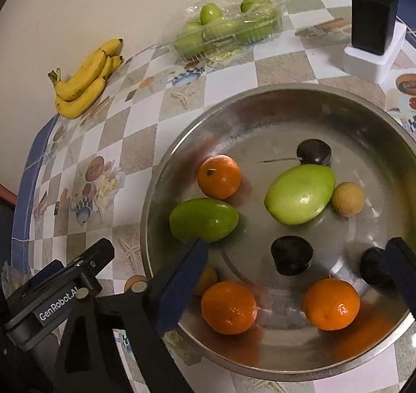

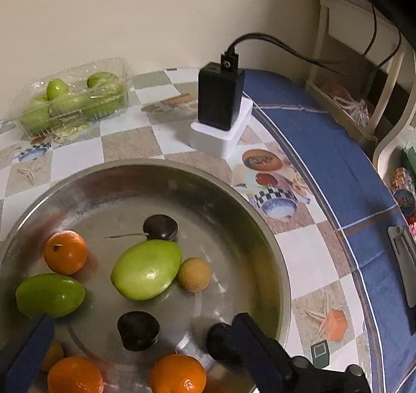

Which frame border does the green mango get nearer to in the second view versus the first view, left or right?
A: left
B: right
A
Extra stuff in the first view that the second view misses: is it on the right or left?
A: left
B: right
A
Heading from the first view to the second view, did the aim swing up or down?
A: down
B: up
B
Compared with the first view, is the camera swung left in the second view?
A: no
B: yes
A
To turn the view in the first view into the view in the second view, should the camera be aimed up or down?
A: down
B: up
B
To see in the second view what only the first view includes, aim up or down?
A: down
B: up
A
